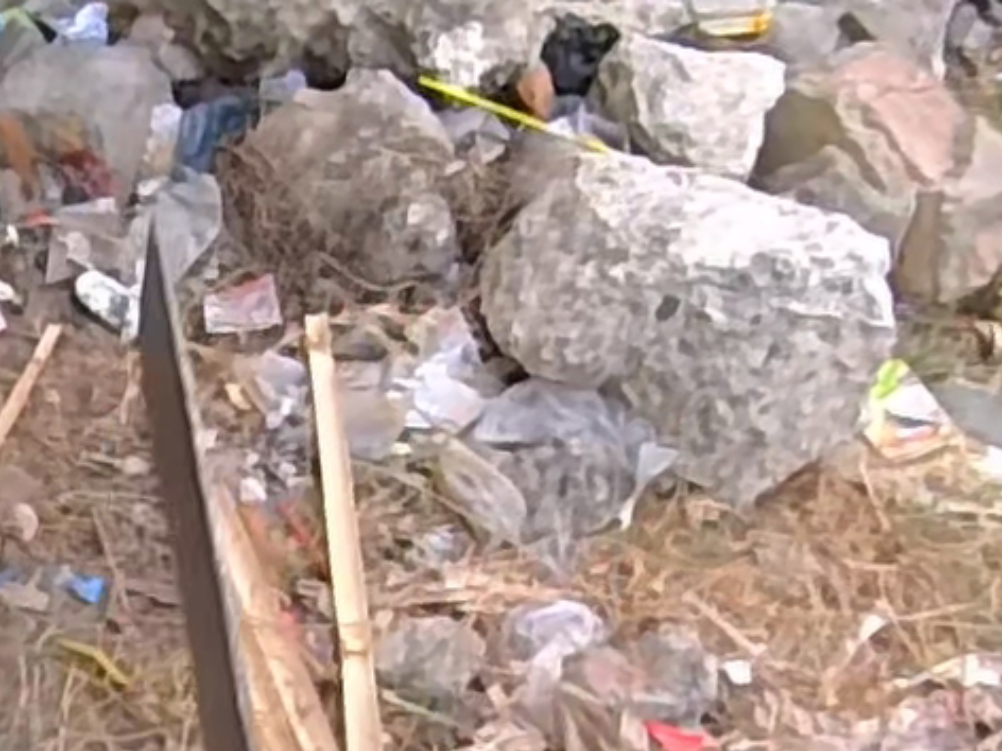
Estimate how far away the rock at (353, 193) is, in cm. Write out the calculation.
Opposite edges: (219, 162), (454, 162)
Real span ≈ 23.9 cm
Span in the image = 454 - 219 = 235 px
Focal length ≈ 1370 px
Distance from the camera = focal length × real span / span in the image = 1370 × 23.9 / 235 = 139.3 cm
